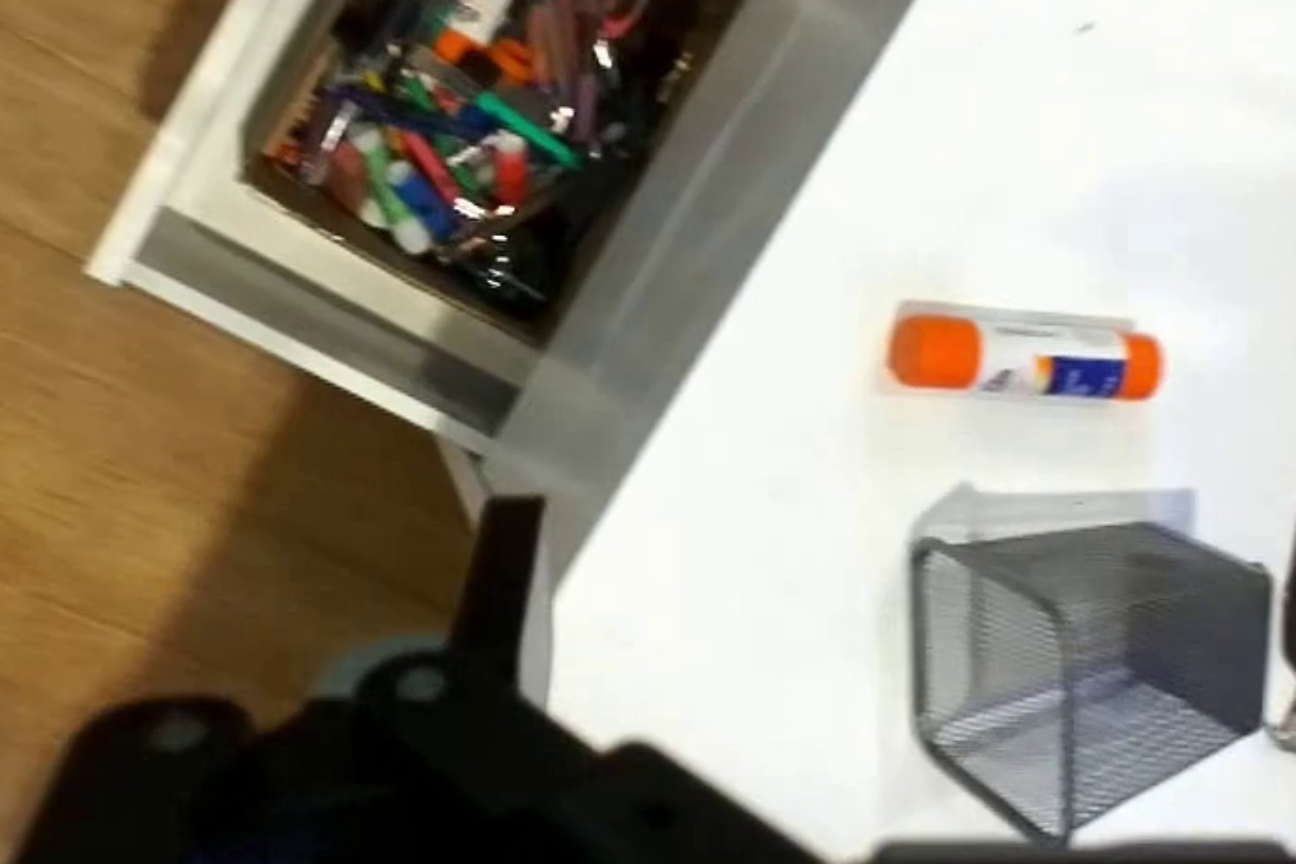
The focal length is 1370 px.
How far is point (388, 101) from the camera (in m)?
0.79
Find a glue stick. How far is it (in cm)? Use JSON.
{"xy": [960, 352], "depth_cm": 50.1}
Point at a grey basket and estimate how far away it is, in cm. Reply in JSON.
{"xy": [1093, 627], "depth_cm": 55.4}
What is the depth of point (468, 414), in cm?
78.3
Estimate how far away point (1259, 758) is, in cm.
61.3
